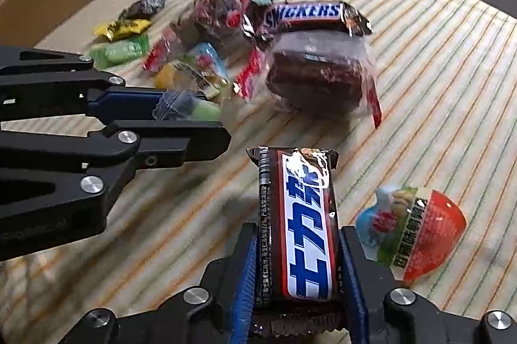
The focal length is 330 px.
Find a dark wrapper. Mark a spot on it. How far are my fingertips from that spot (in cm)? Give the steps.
Where the fingertips would meet: at (296, 241), depth ~ 12.9 cm
Dark wrapper: at (296, 294), depth ~ 9.7 cm
Ahead = object depth - fingertip depth = 9.7 - 12.9 = -3.2 cm
Right of the fingertips ~ 0.0 cm
Down from the fingertips ~ 0.9 cm
Distance = sqrt(ahead**2 + right**2 + down**2) = sqrt((-3.2)**2 + 0.0**2 + 0.9**2) = 3.3 cm
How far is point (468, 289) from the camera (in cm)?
11.8
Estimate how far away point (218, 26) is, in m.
0.17
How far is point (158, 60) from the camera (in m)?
0.20
